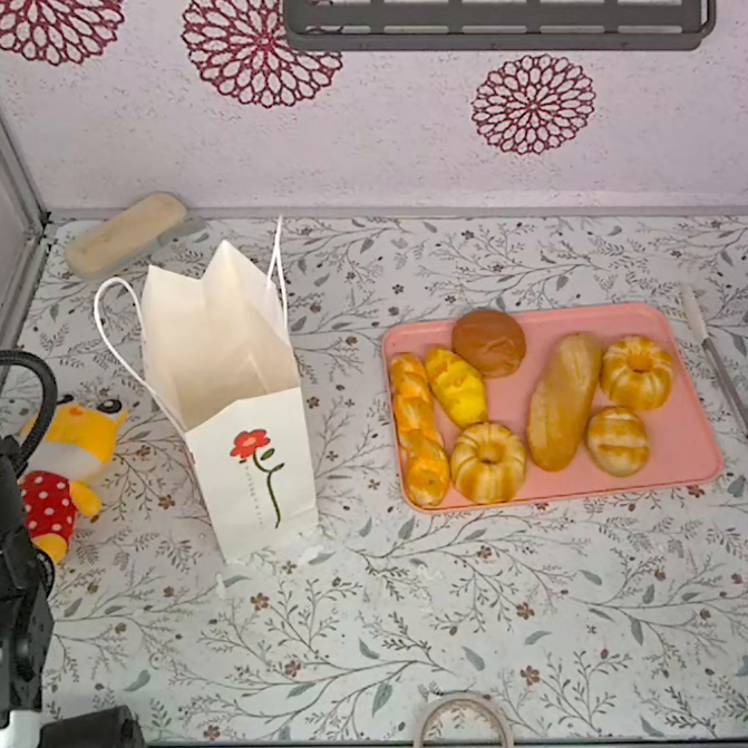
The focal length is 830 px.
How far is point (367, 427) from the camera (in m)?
1.011
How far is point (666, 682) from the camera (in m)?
0.827
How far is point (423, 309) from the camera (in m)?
1.133
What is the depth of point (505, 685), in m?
0.825
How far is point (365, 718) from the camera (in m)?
0.808
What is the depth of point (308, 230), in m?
1.223
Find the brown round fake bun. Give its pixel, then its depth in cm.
(486, 337), 104.5 cm
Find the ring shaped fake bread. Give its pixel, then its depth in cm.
(637, 372), 101.6 cm
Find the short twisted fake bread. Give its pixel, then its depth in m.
(459, 386), 1.006 m
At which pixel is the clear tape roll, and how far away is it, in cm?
(505, 728), 77.8 cm
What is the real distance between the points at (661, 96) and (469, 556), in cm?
66.9
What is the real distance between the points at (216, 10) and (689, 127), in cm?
66.6
